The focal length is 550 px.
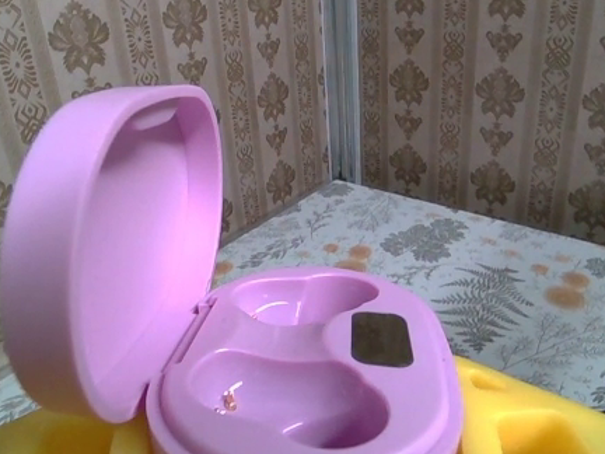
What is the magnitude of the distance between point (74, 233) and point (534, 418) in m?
0.062

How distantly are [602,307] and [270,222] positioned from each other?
0.428m

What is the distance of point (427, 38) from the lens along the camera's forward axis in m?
0.775

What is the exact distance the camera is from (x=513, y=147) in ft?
2.506

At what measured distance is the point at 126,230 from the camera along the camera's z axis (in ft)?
0.271

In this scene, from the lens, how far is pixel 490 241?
27.75 inches

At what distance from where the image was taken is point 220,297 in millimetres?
93

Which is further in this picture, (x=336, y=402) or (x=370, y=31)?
(x=370, y=31)

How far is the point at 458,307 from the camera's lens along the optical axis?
592mm

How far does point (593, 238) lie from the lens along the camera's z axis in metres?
0.749

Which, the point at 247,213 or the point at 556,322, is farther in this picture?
the point at 247,213

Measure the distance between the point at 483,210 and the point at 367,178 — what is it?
0.212 m

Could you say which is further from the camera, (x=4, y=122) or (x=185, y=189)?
(x=4, y=122)

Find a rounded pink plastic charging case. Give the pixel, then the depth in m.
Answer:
(311, 391), 0.074 m

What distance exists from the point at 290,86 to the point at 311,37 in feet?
0.284

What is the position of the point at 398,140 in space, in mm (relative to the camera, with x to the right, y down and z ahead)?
(156, -141, 884)

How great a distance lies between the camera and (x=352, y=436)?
7.0 cm

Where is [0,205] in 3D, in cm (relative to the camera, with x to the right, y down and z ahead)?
(-29.8, -2.1, 53.1)
